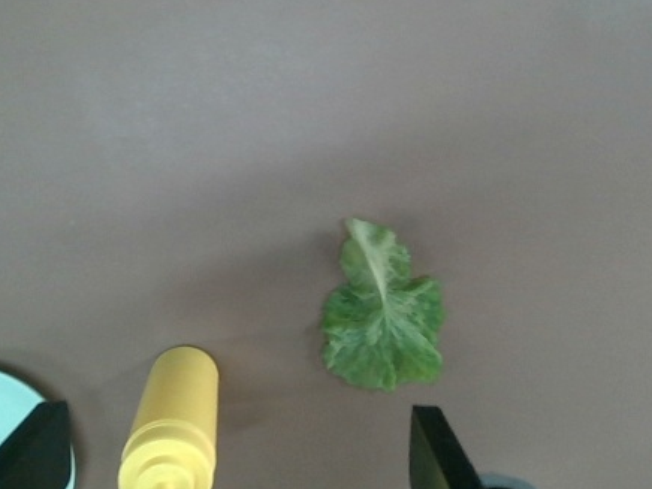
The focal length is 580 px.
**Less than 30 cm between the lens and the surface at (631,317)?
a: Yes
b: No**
b: No

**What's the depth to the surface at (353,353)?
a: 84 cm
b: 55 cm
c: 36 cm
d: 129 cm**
b: 55 cm

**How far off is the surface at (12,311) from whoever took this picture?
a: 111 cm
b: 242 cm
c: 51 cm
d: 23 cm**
c: 51 cm

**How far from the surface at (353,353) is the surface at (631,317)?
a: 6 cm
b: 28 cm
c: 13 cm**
b: 28 cm

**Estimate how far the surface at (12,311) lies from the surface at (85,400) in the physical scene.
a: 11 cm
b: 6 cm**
a: 11 cm

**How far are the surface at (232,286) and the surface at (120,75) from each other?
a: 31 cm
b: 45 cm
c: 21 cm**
c: 21 cm

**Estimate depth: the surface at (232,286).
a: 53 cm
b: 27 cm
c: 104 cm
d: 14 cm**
a: 53 cm

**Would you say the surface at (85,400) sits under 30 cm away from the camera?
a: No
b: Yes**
a: No

